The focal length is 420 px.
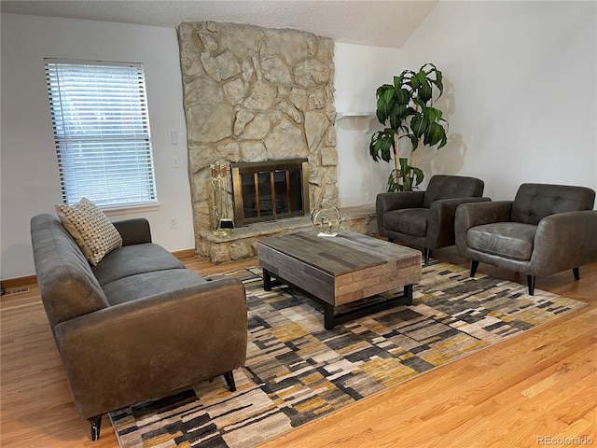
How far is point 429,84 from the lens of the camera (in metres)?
4.64

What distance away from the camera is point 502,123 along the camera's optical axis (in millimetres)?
4500

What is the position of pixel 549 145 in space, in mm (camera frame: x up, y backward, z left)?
(775, -4109, -2472)

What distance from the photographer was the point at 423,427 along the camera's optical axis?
70.6 inches

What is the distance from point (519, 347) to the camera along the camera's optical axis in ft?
7.92

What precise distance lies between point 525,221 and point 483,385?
6.92 ft

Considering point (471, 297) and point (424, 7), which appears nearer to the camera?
point (471, 297)

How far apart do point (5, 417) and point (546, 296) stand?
3.48 metres

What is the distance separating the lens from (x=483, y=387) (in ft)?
6.72

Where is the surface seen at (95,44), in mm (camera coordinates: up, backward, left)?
(1646, -3830, 1859)

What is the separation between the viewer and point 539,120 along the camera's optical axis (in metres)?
4.16

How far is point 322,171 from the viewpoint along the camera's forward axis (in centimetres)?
518

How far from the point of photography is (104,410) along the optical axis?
1.74 meters

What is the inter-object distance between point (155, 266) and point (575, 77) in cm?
400

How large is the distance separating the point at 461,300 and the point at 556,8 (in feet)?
9.65

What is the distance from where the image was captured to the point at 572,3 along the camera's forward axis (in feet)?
12.4

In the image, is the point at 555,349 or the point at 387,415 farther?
the point at 555,349

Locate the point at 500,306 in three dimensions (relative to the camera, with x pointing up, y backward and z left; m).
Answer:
(-0.59, -2.99, -1.45)

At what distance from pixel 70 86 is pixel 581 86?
466 cm

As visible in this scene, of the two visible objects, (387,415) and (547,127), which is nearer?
(387,415)

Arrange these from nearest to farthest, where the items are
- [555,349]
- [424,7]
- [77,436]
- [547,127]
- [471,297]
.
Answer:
[77,436] < [555,349] < [471,297] < [547,127] < [424,7]

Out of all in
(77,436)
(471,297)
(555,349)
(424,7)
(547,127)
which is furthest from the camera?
(424,7)

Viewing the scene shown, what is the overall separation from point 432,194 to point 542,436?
121 inches
